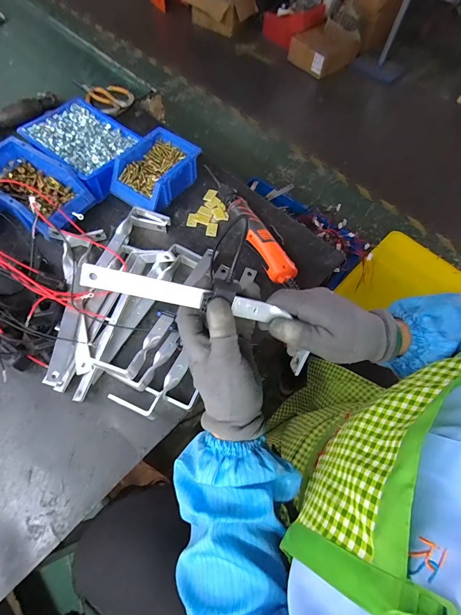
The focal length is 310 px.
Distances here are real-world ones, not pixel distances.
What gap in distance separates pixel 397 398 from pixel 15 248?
63.6cm

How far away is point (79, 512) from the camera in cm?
36.9

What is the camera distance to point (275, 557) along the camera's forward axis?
282 mm

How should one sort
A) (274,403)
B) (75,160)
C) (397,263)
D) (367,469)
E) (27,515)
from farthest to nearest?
(397,263), (274,403), (75,160), (27,515), (367,469)

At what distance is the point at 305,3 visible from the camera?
209.0 cm

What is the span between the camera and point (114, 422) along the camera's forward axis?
0.422 meters

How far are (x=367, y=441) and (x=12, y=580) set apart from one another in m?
0.404

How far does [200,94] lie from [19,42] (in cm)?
154.9

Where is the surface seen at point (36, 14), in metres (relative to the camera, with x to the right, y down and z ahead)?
(-0.553, -0.833, 0.879)

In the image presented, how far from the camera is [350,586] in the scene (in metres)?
0.190

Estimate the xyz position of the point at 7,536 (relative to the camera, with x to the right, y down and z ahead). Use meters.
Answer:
(-0.258, 0.265, 0.358)

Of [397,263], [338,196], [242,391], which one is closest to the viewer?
[242,391]

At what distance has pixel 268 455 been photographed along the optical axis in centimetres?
29.1

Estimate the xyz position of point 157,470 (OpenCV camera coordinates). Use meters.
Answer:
(-0.181, 0.403, 0.765)

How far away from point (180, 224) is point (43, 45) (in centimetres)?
70.7

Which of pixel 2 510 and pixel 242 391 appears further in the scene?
pixel 2 510

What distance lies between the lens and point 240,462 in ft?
0.914

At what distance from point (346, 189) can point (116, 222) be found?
1.483 meters

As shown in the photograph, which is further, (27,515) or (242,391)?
(27,515)

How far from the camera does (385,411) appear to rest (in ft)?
0.887

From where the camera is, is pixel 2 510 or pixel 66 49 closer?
pixel 2 510

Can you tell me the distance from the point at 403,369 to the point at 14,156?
0.714 m

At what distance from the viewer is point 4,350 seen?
1.385 feet
